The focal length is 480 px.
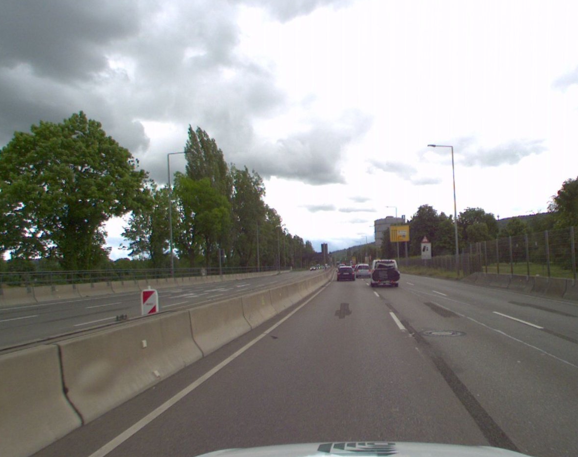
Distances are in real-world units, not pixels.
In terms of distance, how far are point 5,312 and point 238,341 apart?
1429 cm

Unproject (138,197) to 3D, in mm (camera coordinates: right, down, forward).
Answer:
(-10461, -2109, 36031)

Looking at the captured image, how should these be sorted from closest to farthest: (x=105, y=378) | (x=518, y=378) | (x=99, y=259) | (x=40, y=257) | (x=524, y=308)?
(x=105, y=378) → (x=518, y=378) → (x=524, y=308) → (x=40, y=257) → (x=99, y=259)

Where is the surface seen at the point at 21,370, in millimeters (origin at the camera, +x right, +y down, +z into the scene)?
(-2255, 1216, 4347)

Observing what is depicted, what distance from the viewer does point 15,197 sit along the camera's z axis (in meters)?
30.9

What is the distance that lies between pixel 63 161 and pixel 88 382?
30455mm

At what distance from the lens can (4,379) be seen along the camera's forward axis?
4153 mm

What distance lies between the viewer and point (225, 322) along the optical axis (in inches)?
404

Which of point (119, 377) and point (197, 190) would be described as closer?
point (119, 377)

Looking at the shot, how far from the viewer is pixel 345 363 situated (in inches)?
286

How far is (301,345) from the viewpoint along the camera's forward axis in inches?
358

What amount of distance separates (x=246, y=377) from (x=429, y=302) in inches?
528

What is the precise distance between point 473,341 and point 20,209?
3697 centimetres

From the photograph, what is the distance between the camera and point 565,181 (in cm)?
3340

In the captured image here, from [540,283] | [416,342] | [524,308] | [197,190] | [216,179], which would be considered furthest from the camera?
[216,179]

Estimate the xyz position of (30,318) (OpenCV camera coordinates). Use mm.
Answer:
(-8514, 3019, 17097)

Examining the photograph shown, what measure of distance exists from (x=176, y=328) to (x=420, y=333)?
5.32m

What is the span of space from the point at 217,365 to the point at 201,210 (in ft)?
178

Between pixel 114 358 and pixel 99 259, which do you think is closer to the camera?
pixel 114 358

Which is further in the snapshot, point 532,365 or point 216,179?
point 216,179

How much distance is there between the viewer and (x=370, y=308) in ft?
53.6

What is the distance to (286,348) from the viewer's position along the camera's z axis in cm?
886

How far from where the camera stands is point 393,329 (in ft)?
35.2
